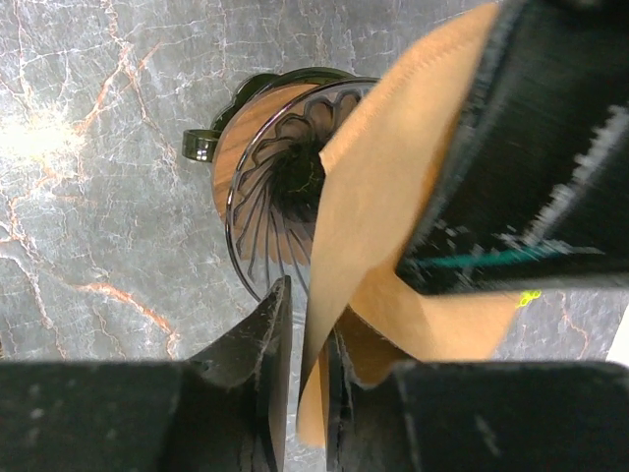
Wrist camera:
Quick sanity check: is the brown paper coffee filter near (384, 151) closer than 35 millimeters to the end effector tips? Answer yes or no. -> No
